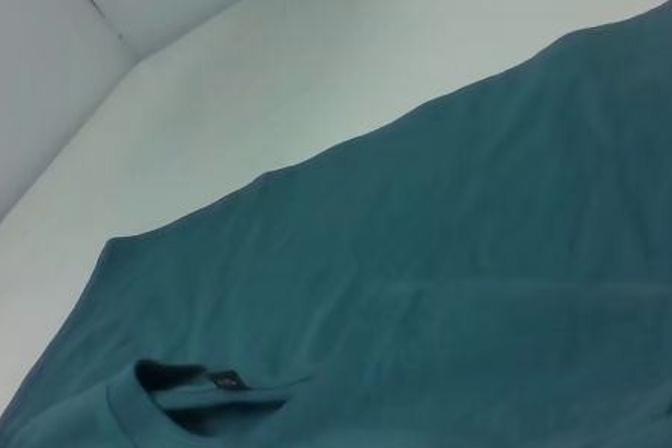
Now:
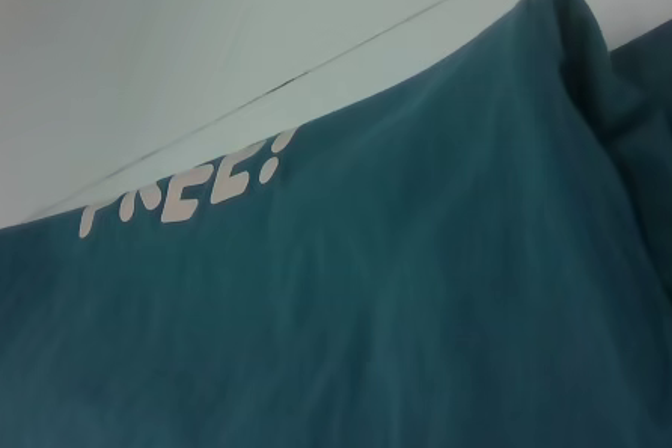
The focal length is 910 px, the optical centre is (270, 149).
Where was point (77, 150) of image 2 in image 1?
[241, 158]
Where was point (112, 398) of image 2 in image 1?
[250, 291]
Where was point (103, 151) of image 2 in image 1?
[264, 155]
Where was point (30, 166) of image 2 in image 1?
[198, 174]
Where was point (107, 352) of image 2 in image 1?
[250, 266]
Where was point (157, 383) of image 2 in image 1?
[291, 276]
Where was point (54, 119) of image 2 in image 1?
[224, 143]
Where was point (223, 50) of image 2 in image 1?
[378, 83]
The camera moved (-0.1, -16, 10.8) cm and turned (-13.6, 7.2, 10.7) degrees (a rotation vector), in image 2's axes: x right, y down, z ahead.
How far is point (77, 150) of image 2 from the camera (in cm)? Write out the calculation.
Match in image 1: (241, 158)
Lens distortion: small
Without the rotation = (241, 158) rotated by (13.6, -7.2, -10.7) degrees = (105, -45)
Shift in y = -45 - 150 = -195 px
Pixels from centre = -45 - 149 = -194 px
Depth = (focal length * move down - pixels from centre * move ahead) / shift = (910 * (-16) - (-194) * 10.8) / (-195) = (-14560 - (-2095.2)) / (-195) = -12464.8 / (-195) = 63.9 cm
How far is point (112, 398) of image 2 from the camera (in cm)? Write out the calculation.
Match in image 1: (250, 291)
Lens distortion: small
Without the rotation = (250, 291) rotated by (13.6, -7.2, -10.7) degrees = (142, 87)
Shift in y = 87 - 398 = -311 px
Pixels from centre = 87 - 149 = -62 px
Depth = (focal length * move down - pixels from centre * move ahead) / shift = (910 * (-16) - (-62) * 10.8) / (-311) = (-14560 - (-669.6)) / (-311) = -13890.4 / (-311) = 44.7 cm
